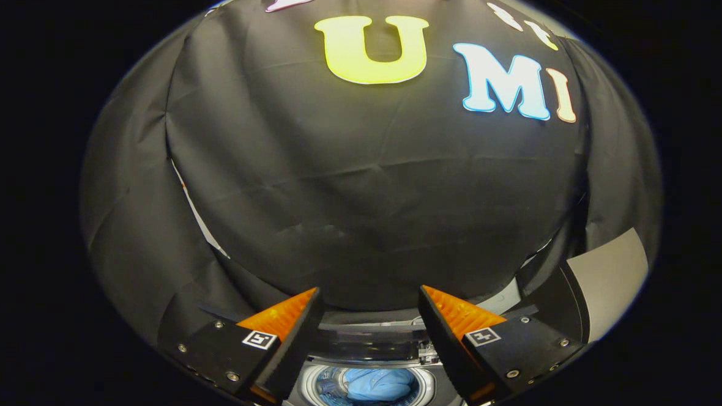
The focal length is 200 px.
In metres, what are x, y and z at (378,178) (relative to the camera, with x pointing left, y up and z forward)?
(-0.051, 0.083, 0.593)

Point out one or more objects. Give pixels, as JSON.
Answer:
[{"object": "top-loading washing machine", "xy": [368, 353]}]

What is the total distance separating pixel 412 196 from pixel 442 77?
0.449 m

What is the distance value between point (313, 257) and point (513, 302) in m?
1.212

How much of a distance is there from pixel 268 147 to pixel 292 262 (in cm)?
45.0

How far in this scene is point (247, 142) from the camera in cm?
45.5

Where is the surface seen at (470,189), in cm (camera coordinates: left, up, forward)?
(-37.7, 5.5, 62.1)

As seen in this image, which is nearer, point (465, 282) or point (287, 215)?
point (287, 215)

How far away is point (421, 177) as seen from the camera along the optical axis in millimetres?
600

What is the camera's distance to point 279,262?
2.120ft

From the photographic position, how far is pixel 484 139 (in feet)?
1.724

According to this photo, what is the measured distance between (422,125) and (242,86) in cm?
52.3

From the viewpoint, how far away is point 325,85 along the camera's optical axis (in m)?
0.442

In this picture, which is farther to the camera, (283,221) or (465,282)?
(465,282)

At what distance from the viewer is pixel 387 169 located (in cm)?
58.1

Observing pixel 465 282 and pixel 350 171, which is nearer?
pixel 350 171

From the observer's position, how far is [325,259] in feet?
2.268

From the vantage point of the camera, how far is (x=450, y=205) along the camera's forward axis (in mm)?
652
